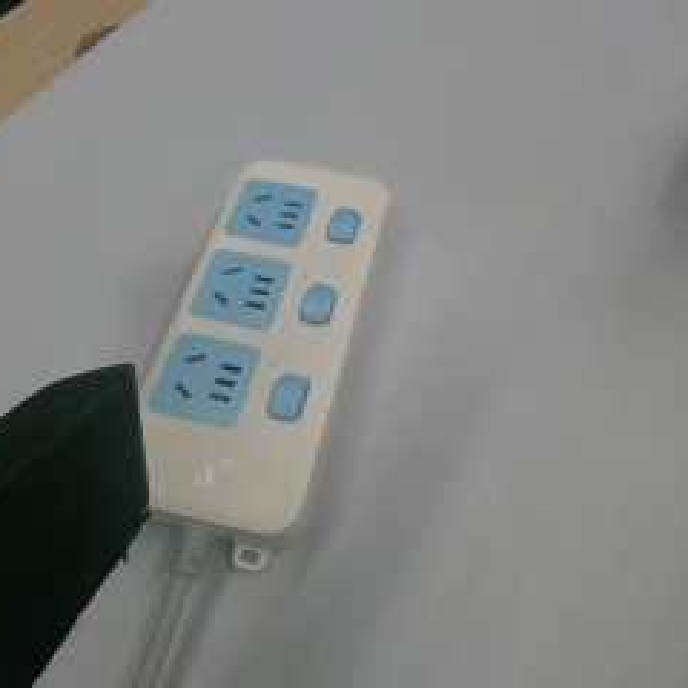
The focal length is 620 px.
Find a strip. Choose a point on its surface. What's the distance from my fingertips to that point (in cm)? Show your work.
Where the fingertips would meet: at (440, 385), depth ≈ 11.4 cm
Strip: at (259, 336), depth ≈ 24.5 cm
Forward = object depth − fingertip depth = 24.5 − 11.4 = 13.1 cm
Right of the fingertips ≈ -6.0 cm
Down from the fingertips ≈ -1.0 cm
Straight-line distance = √(forward² + right² + down²) = √(13.1² + (-6.0)² + (-1.0)²) = 14.4 cm
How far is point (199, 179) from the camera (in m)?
0.320
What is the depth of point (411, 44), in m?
0.377
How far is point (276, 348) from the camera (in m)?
0.243
